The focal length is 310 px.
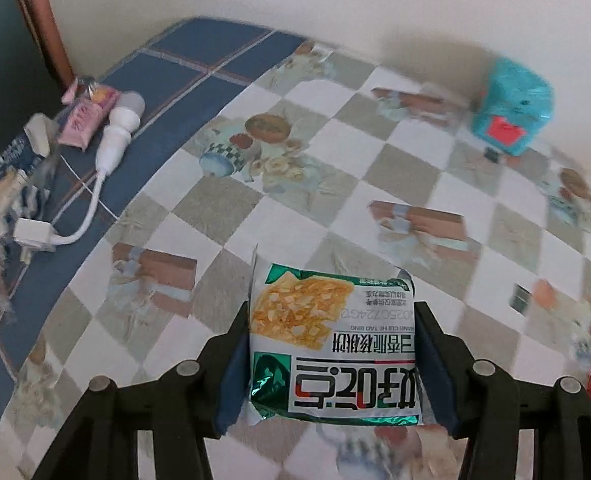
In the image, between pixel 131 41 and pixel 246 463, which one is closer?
pixel 246 463

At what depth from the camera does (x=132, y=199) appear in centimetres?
28.6

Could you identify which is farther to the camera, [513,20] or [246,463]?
[513,20]

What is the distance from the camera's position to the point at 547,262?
9.50 inches

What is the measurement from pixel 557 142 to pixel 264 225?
1.316ft

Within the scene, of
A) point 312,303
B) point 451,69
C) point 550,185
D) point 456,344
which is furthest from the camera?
point 451,69

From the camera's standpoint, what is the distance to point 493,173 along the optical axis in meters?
0.292

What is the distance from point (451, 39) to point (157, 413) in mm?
439

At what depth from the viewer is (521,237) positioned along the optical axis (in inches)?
10.05

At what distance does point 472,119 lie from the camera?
0.330m

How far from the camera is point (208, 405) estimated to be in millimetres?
70

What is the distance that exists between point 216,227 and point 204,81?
0.227 m

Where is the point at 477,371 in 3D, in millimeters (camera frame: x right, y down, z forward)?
(46, 35, 66)

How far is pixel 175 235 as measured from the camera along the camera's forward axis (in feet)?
0.879

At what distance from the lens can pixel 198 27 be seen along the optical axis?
45.1cm

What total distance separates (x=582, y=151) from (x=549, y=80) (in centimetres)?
11.8

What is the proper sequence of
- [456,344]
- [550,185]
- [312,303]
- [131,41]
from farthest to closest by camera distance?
1. [131,41]
2. [550,185]
3. [312,303]
4. [456,344]

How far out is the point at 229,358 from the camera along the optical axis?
0.274 feet

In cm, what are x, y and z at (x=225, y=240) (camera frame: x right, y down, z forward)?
(-6.0, 0.0, 26.4)

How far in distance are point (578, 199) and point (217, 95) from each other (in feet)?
1.578

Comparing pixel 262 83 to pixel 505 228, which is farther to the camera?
pixel 262 83

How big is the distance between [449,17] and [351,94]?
0.546 feet

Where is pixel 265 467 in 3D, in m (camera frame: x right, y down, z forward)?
(-0.027, 0.165, 0.184)
